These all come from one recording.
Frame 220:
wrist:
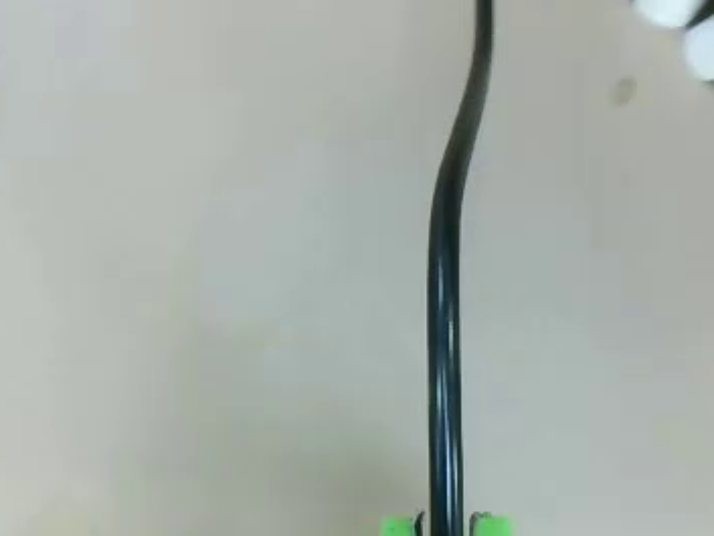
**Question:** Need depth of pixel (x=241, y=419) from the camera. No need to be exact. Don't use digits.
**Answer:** Two hundred ninety-six millimetres

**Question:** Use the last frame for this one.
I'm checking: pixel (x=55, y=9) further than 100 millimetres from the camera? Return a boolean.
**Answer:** True

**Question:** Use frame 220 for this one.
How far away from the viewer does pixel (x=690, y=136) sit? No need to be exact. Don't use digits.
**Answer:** Three hundred twenty-four millimetres

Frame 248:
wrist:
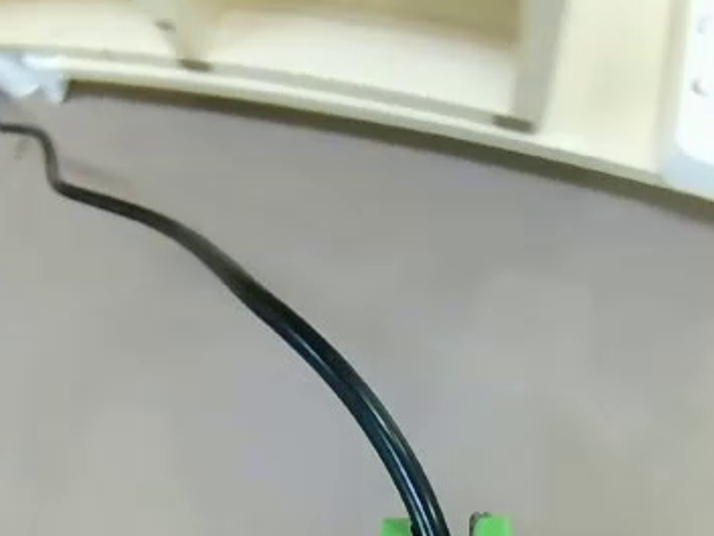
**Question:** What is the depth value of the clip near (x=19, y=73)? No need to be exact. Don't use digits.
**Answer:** Four hundred ninety-seven millimetres

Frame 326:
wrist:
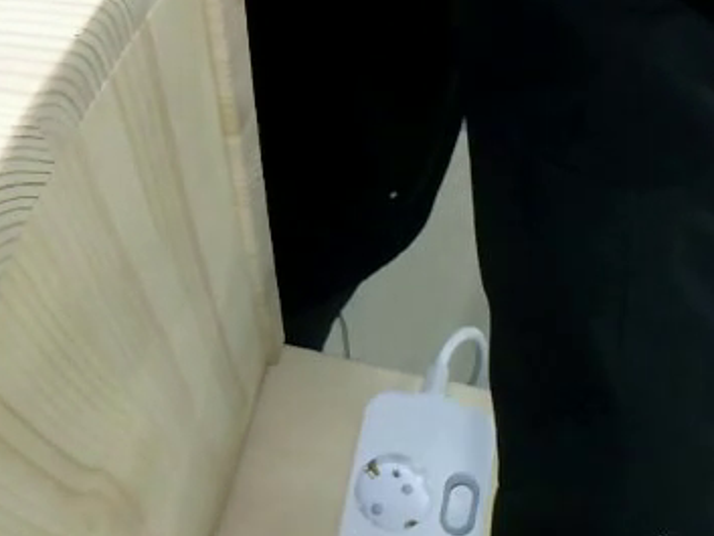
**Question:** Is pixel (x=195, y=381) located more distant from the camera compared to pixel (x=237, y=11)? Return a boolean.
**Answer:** True

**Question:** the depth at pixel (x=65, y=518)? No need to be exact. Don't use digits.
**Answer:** One hundred eighty-three millimetres

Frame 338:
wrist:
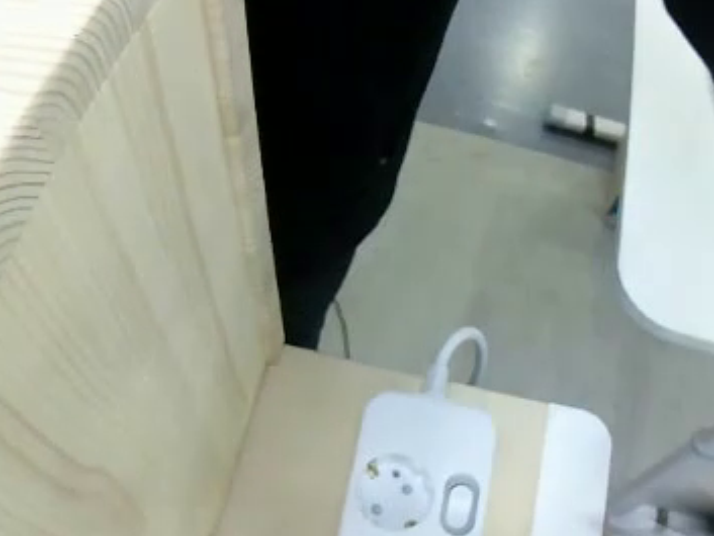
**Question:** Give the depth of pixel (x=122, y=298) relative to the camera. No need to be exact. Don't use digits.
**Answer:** One hundred ninety-five millimetres

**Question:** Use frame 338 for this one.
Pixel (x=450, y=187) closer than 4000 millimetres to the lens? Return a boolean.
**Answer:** True

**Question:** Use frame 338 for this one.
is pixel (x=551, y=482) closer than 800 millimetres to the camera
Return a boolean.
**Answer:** True

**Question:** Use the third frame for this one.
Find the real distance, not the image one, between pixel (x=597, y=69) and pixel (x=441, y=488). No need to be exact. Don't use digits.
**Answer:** Two hundred seventeen millimetres

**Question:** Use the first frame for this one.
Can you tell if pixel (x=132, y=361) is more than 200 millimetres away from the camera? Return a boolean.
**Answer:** True

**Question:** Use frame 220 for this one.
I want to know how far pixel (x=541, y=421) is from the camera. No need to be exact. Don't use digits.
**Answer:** Two hundred ninety-eight millimetres

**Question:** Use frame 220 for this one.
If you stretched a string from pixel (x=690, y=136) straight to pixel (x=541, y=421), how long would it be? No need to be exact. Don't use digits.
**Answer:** One hundred fifty-six millimetres

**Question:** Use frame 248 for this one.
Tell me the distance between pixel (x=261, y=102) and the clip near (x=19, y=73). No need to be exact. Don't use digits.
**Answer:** One hundred ninety-two millimetres

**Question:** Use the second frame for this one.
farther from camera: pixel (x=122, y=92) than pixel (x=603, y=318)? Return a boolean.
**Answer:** True

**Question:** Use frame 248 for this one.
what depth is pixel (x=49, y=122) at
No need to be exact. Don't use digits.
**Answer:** Five hundred seven millimetres

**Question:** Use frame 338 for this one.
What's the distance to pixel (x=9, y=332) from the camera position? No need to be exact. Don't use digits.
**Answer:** One hundred thirty-eight millimetres

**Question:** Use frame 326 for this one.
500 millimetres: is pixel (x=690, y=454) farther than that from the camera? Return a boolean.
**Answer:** False

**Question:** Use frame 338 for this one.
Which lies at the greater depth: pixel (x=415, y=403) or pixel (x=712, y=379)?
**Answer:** Pixel (x=712, y=379)

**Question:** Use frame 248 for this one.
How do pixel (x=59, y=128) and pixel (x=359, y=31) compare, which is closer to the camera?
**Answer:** Pixel (x=359, y=31)

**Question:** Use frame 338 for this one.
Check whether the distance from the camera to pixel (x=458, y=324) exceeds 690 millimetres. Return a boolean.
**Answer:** True

